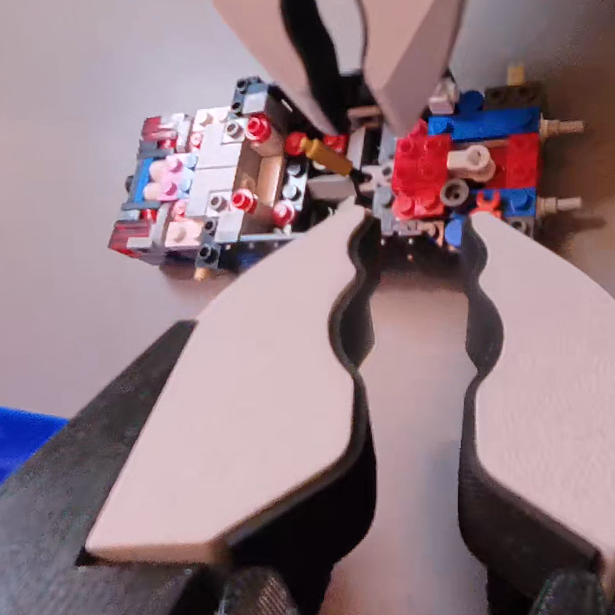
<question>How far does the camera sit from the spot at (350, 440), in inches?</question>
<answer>3.0 inches.</answer>
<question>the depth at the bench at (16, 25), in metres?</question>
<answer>0.318 metres.</answer>
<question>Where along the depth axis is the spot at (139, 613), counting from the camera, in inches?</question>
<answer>2.5 inches.</answer>
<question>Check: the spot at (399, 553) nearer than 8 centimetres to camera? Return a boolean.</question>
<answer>False</answer>
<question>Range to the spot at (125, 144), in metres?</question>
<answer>0.254 metres.</answer>
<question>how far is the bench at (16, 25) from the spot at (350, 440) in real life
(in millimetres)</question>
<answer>320 millimetres.</answer>
